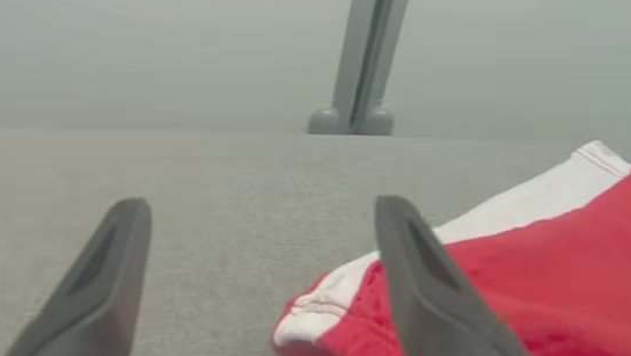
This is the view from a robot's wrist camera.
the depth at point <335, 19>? The depth is 26.5 inches.
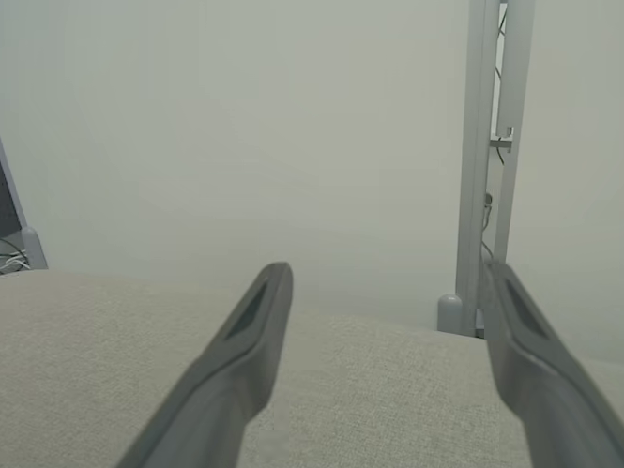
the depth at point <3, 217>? The depth is 63.6 inches.
